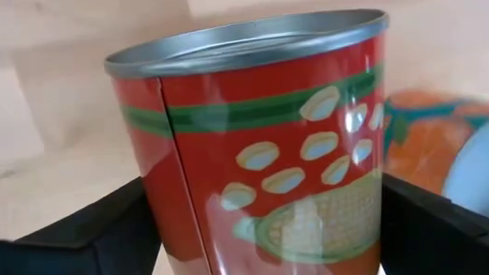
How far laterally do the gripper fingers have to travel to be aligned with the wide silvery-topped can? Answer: 0.008 meters left
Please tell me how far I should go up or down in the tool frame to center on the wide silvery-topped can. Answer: 0.041 meters up
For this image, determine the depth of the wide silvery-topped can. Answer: Approximately 0.054 meters
